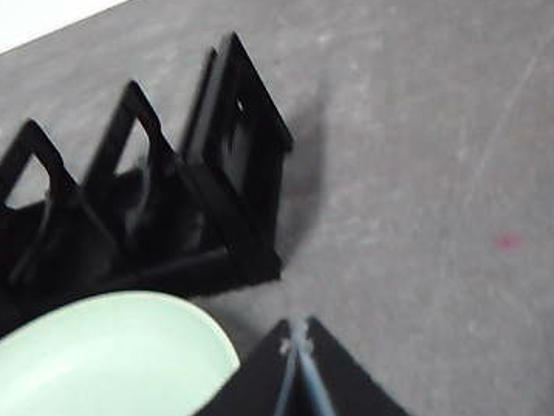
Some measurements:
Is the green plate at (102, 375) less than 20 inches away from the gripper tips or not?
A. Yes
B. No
A

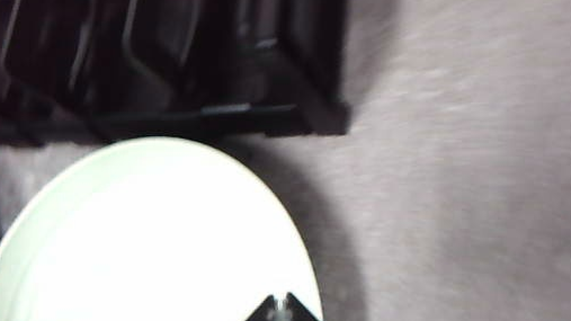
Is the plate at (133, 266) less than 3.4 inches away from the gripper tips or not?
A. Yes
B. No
B

